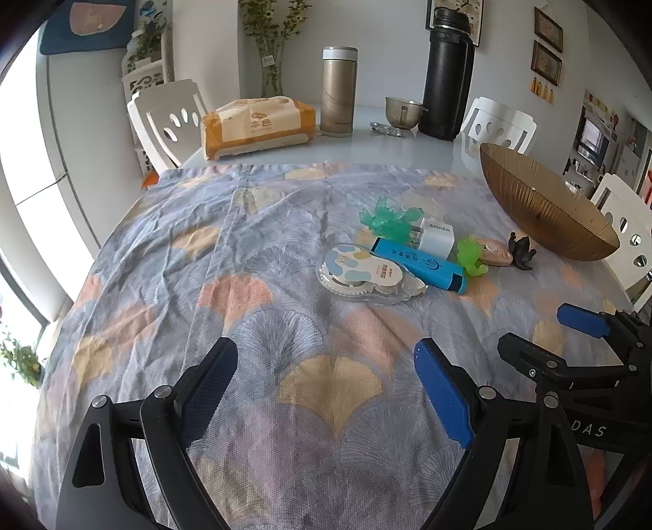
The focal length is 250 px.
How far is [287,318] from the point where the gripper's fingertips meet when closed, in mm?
36

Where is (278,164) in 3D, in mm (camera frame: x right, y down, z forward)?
(-64, -154, 331)

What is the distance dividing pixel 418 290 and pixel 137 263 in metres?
0.239

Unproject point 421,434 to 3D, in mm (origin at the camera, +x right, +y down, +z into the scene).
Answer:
(53, 87, 107)

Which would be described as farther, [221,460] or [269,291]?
[269,291]

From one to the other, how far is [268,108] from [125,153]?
0.850 m

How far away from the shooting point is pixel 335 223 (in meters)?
0.231

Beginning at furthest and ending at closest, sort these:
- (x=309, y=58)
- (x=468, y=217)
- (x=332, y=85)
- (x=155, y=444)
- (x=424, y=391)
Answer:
(x=309, y=58) → (x=332, y=85) → (x=468, y=217) → (x=424, y=391) → (x=155, y=444)

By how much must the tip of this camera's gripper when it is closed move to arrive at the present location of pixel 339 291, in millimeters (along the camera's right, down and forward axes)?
(11, -22, 36)

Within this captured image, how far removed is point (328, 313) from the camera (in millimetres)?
162

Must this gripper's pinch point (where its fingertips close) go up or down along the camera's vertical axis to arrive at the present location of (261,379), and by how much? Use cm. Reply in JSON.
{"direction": "down", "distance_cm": 2.4}

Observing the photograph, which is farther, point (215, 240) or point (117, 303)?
point (215, 240)

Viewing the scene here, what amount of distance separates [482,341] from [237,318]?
0.170m

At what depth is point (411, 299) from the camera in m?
0.173

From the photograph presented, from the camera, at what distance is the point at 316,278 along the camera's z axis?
0.599ft

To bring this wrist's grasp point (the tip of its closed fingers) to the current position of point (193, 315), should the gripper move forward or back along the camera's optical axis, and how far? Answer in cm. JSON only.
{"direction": "forward", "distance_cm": 2.3}

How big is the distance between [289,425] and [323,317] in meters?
0.072

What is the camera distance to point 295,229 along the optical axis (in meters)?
0.221

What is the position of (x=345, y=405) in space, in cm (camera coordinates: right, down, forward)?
(1.2, 7.1, 12.0)

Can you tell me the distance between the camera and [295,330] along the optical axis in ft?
0.497

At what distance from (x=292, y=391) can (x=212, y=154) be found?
371 mm

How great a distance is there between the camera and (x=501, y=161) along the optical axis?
12.59 inches

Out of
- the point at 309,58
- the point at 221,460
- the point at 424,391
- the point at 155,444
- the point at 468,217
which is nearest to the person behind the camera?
the point at 155,444

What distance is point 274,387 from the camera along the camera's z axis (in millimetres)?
125

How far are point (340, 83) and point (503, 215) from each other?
0.372 meters

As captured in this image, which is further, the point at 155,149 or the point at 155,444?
the point at 155,149

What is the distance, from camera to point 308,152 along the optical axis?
0.370 meters
